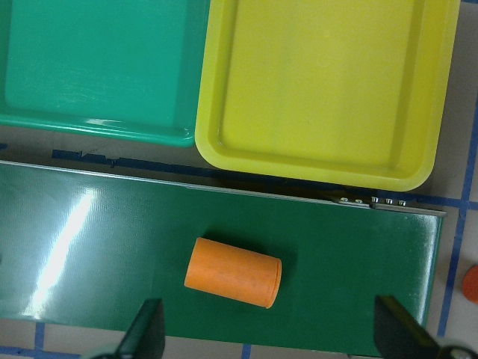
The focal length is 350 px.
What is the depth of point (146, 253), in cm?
33.5
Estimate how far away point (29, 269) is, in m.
0.330
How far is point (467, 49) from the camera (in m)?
0.396
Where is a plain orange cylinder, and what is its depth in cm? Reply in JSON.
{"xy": [226, 271], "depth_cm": 31.3}
